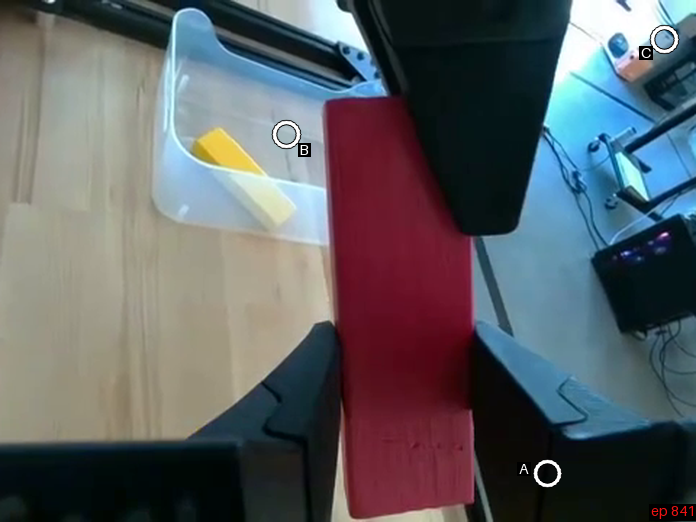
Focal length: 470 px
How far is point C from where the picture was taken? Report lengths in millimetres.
3949 millimetres.

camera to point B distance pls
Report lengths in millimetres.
453 millimetres.

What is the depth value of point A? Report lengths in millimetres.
60 millimetres.

